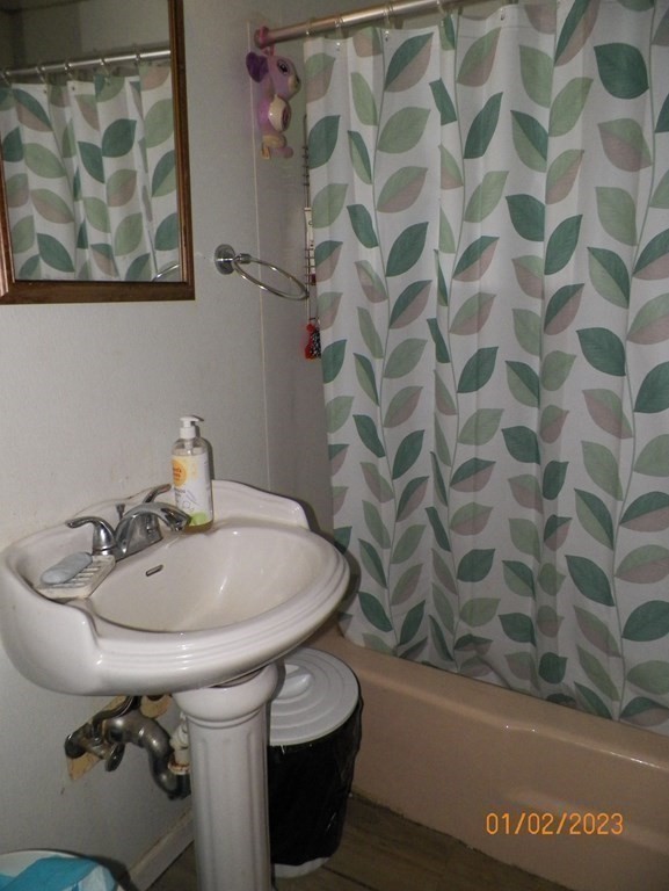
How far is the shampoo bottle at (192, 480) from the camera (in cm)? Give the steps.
Opposite edges: (189, 416), (194, 530)
Real span ~ 22.1 cm
Apparent span = sqrt((194 - 189)**2 + (530 - 416)**2) = 114 px
Focal length ~ 640 px
Depth = focal length * real span / apparent span = 640 * 22.1 / 114 = 124.1 cm
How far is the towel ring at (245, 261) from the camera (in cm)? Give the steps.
Opposite edges: (213, 254), (308, 295)
Real span ~ 22.1 cm
Apparent span = sqrt((308 - 213)**2 + (295 - 254)**2) = 103 px
Depth = focal length * real span / apparent span = 640 * 22.1 / 103 = 137.3 cm
